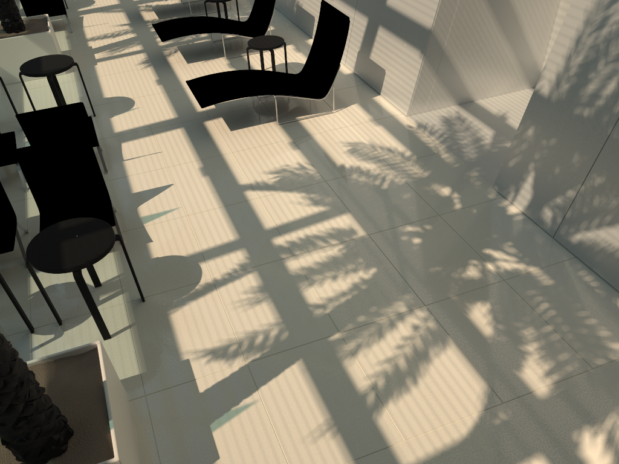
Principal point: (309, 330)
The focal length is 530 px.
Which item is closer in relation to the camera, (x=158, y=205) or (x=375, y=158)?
(x=158, y=205)

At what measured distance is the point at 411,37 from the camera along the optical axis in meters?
6.80

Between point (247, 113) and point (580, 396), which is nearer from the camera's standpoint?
point (580, 396)

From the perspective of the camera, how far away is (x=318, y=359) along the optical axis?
14.0 feet

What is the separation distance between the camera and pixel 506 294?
15.4ft

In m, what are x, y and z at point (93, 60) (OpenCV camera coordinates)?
(-3.72, -4.66, 9.10)

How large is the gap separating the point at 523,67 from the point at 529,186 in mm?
2991

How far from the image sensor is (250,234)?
546 centimetres

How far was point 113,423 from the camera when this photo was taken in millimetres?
3146

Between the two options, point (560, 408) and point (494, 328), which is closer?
point (560, 408)

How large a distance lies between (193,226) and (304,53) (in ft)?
16.4

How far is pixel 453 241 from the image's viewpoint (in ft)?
17.2

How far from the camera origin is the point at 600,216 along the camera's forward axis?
4.70 m

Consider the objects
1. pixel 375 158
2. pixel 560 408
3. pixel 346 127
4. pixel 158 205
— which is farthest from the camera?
pixel 346 127

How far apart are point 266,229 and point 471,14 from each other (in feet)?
12.7

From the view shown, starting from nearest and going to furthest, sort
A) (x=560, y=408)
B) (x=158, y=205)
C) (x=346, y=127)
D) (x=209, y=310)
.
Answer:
(x=560, y=408), (x=209, y=310), (x=158, y=205), (x=346, y=127)

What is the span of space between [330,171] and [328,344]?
275cm

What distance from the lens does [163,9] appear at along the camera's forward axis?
35.8ft

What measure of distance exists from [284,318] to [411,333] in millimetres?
1096

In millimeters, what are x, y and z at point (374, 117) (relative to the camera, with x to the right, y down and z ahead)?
(884, -2891, 7165)

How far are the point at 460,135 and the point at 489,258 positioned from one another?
8.12 feet

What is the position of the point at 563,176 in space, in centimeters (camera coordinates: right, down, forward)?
(241, -145, 500)

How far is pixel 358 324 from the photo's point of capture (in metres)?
4.51
